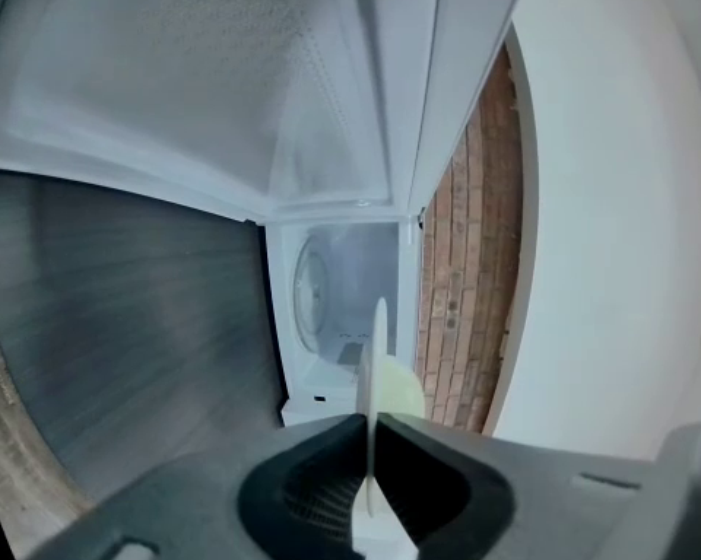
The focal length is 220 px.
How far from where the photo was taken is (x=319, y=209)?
284mm

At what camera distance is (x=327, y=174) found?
192 mm

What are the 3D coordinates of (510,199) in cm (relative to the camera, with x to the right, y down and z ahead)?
(57.6, -31.7, 68.2)

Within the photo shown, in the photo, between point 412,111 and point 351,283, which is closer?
point 412,111

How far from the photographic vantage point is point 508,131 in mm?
643

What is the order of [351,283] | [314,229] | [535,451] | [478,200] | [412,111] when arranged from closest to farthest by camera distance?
[535,451] → [412,111] → [314,229] → [351,283] → [478,200]

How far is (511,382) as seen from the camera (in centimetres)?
64.7

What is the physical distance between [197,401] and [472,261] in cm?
85.7

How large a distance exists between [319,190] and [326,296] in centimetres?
35.4

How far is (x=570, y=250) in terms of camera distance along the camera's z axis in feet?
1.78

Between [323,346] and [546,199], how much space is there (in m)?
0.81

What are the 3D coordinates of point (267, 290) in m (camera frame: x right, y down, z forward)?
(-0.145, 0.017, 0.381)

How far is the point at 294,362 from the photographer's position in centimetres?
38.3

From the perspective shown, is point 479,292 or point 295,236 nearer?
point 295,236

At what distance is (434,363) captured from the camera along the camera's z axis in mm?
835

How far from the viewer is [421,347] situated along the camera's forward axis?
2.741 ft

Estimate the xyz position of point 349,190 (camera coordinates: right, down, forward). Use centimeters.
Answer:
(-0.2, -9.5, 22.8)

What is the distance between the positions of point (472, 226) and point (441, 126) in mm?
752

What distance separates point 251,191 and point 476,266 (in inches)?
30.55

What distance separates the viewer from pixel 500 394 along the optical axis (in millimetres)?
704

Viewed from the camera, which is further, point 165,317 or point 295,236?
point 295,236

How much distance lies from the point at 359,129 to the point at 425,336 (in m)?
0.83

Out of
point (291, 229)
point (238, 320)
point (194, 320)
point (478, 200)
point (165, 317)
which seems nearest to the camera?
point (165, 317)
